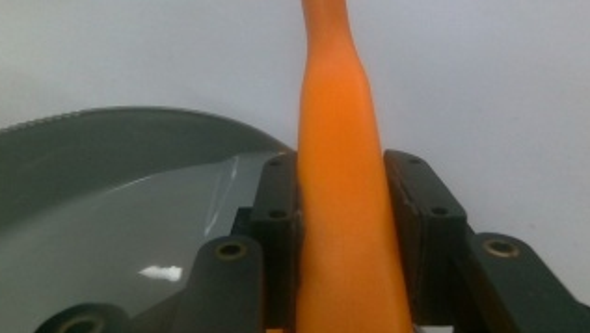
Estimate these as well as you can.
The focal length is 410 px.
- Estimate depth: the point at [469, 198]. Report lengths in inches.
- Roughly 6.7 inches from the viewpoint.
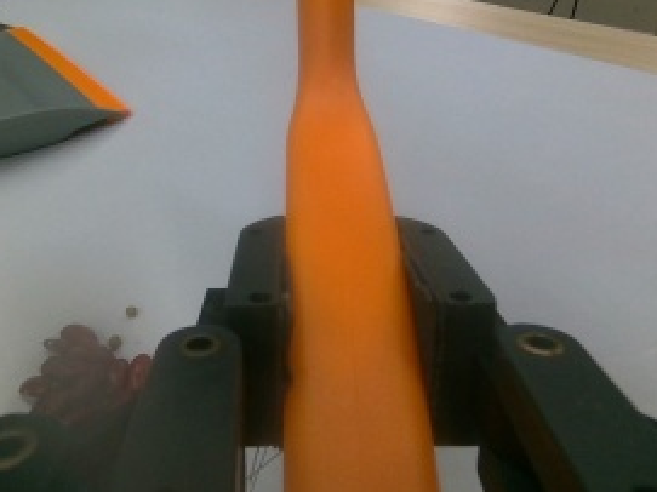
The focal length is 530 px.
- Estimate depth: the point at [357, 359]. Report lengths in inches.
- Roughly 3.1 inches from the viewpoint.
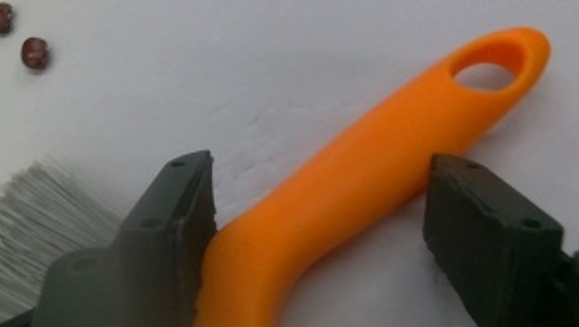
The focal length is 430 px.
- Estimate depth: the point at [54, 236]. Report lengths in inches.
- Roughly 4.5 inches from the viewpoint.
